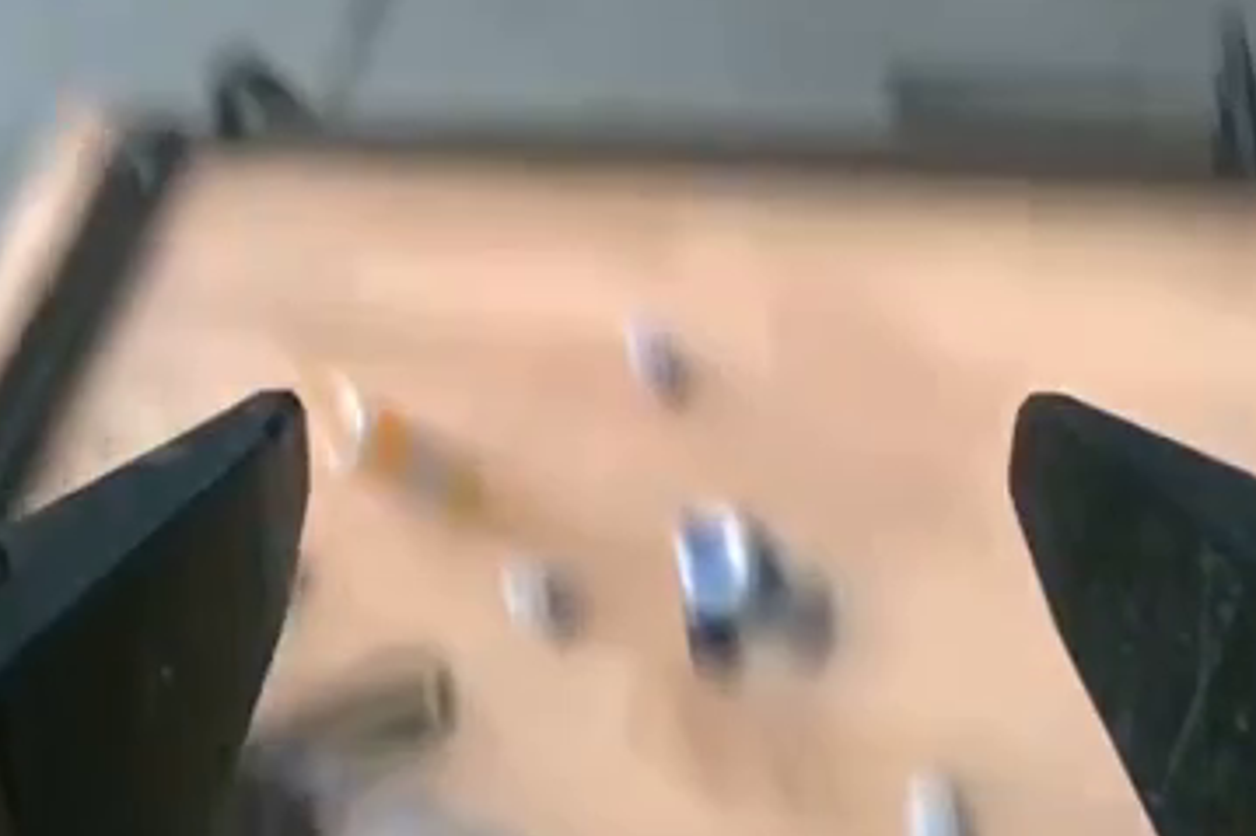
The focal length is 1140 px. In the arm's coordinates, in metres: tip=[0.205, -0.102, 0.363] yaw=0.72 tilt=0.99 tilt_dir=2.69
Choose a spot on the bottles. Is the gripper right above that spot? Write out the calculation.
Bottles: at (725, 578)
Going straight down, the gripper lands at: (1149, 768)
Gap right in the picture ~ -0.149 m
Gap up in the picture ~ 0.082 m
Picture right, in the arm's axes = (cos(yaw), sin(yaw)) = (cos(0.72), sin(0.72)) = (0.752, 0.659)
Picture up, in the arm's axes = (-sin(yaw), cos(yaw)) = (-0.659, 0.752)
Move = gap right * picture right + gap up * picture up = -0.149 * (0.752, 0.659) + 0.082 * (-0.659, 0.752) = (-0.166, -0.037) m
Goal = tip + move = (0.205, -0.102) + (-0.166, -0.037) = (0.039, -0.139) m
Distance to move = sqrt((-0.166)**2 + (-0.037)**2) = 0.170 m
Lined up (within 0.02 m)? 0.170 >= 0.02, so no
